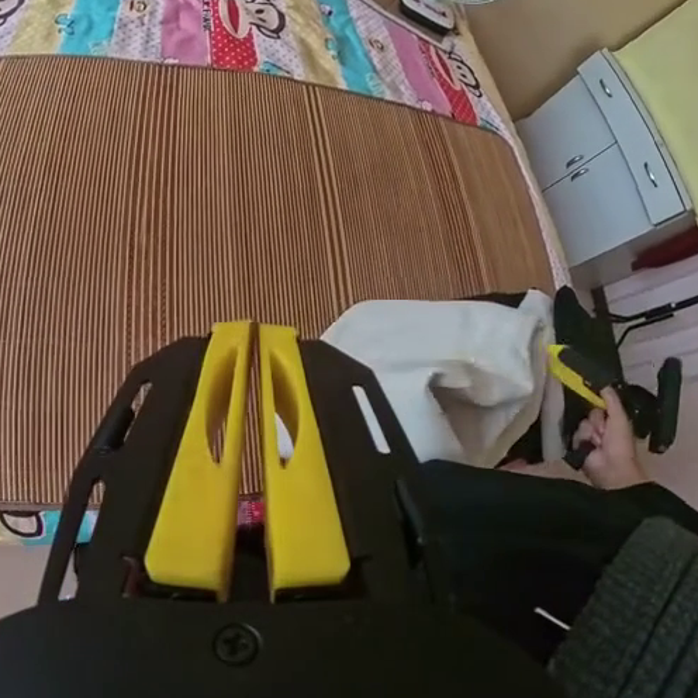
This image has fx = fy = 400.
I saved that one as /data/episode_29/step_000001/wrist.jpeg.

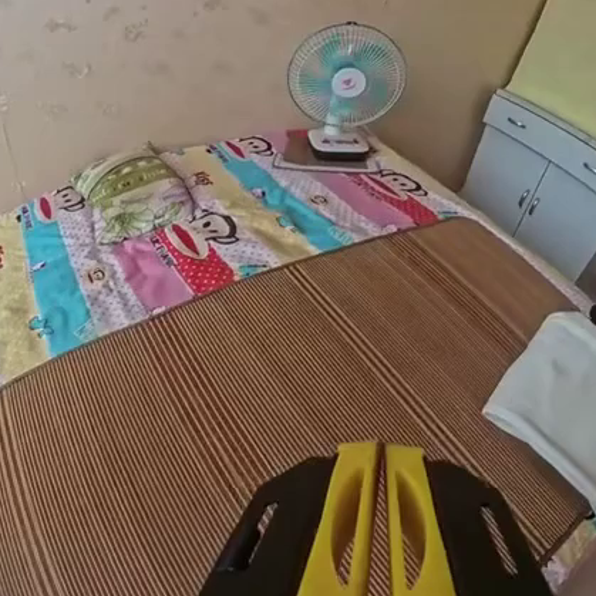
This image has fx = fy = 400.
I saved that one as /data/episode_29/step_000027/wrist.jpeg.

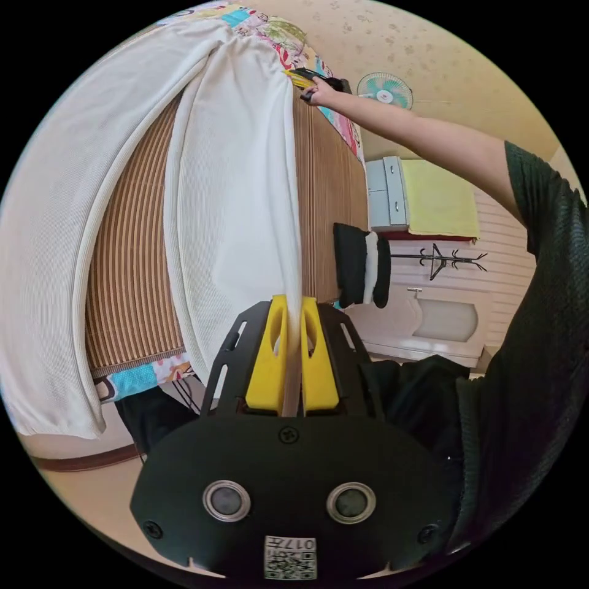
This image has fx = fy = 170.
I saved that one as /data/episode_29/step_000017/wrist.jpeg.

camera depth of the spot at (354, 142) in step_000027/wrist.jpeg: 137.8 centimetres
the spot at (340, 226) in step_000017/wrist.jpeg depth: 47.1 centimetres
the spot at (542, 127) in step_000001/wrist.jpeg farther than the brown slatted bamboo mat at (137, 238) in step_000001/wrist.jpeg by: 118.1 centimetres
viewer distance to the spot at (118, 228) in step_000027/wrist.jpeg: 100.5 centimetres
